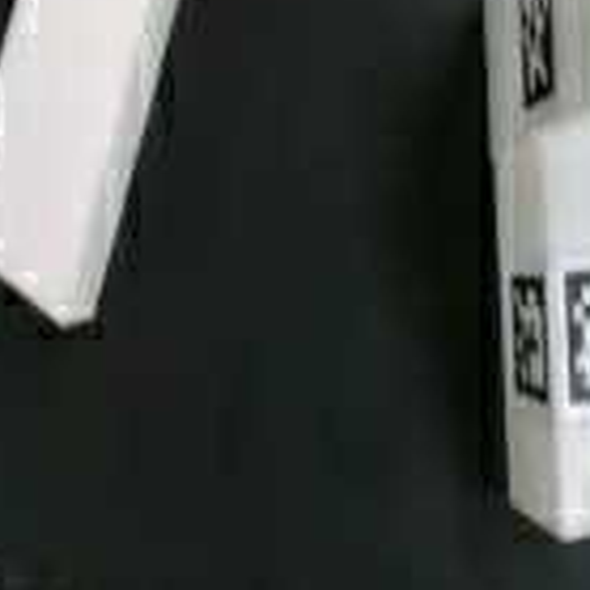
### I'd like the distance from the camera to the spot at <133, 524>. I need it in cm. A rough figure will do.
21 centimetres.

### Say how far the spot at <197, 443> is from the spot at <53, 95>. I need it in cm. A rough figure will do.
7 centimetres.

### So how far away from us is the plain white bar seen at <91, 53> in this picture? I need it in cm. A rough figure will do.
17 centimetres.

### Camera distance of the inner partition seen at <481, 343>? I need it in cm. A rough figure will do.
Not in frame.

